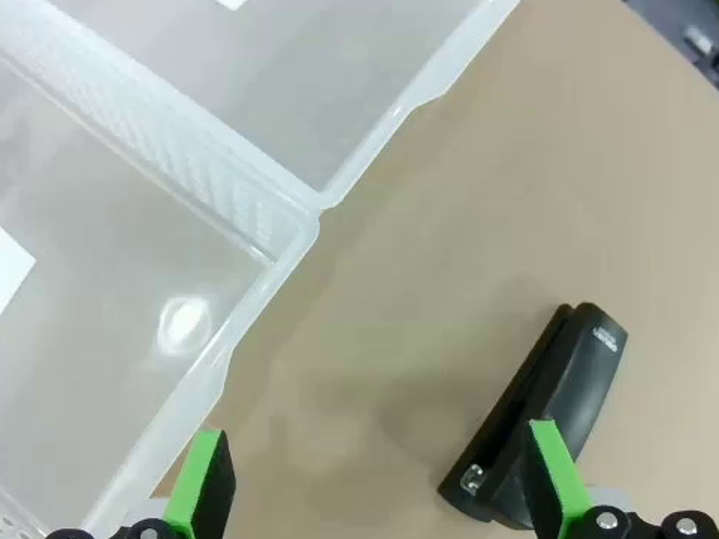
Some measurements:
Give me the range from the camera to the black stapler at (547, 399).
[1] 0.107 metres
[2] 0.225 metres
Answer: [2] 0.225 metres
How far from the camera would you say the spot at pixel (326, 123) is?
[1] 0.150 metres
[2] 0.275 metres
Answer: [2] 0.275 metres
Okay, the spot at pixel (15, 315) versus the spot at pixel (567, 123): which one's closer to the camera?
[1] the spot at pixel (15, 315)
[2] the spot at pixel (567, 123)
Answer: [1] the spot at pixel (15, 315)
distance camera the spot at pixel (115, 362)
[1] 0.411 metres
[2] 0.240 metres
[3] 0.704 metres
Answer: [2] 0.240 metres
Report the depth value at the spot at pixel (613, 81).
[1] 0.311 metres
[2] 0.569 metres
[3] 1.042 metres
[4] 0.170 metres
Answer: [1] 0.311 metres
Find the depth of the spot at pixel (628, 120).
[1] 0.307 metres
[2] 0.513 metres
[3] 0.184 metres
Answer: [1] 0.307 metres
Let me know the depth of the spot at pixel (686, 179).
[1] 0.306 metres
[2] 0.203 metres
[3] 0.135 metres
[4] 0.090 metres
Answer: [1] 0.306 metres
